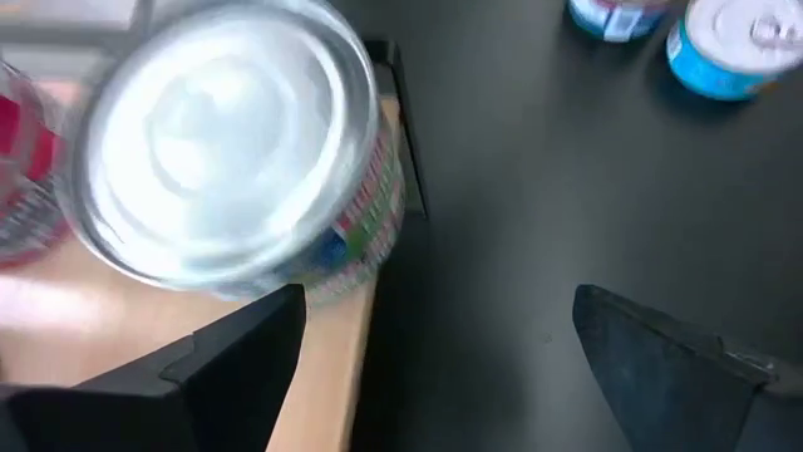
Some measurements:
Between the pink-labelled can located at column 31, row 219 and the silver lid located at column 223, row 139, the end-of-arm tool is nearest to the silver lid.
